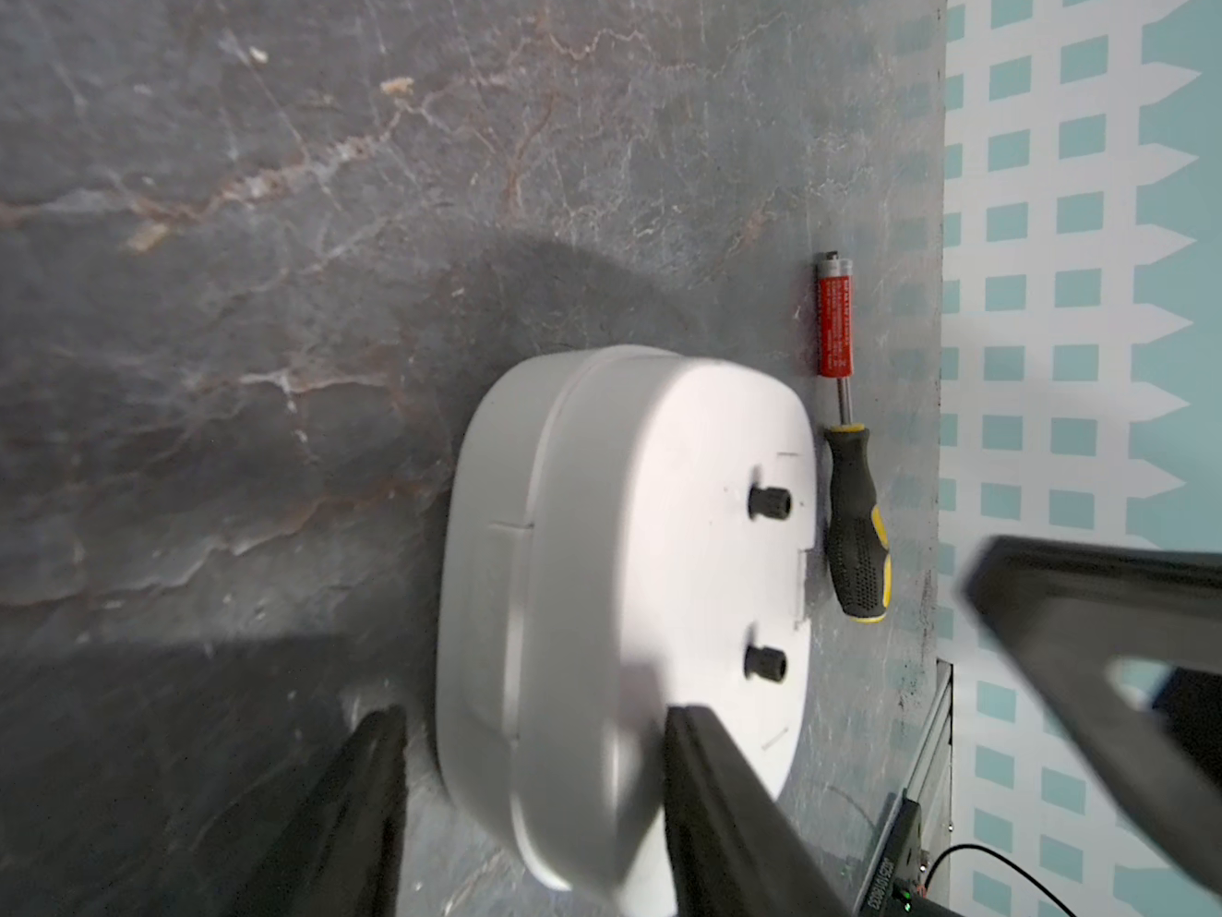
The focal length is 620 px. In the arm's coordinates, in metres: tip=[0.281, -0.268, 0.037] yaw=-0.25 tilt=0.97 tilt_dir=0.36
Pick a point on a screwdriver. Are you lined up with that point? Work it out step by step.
Screwdriver: pixel (858, 559)
Where the gripper would land if lowered straight down: (515, 745)
Error right in the picture ≈ 0.238 m
Error up in the picture ≈ -0.014 m, ignoring height (the point only appears above the landing spot because of the viewpoint)
Picture right, in the arm's axes = (cos(yaw), sin(yaw)) = (cos(-0.25), sin(-0.25)) = (0.969, -0.247)
Picture up, in the arm's axes = (-sin(yaw), cos(yaw)) = (0.247, 0.969)
Move = error right × picture right + error up × picture up = 0.238 × (0.969, -0.247) + (-0.014) × (0.247, 0.969) = (0.227, -0.072) m
Target = tip + move = (0.281, -0.268) + (0.227, -0.072) = (0.508, -0.340) m
Distance to move = √(0.227² + (-0.072)²) = 0.238 m
Lined up (within 0.02 m)? 0.238 ≥ 0.02, so no
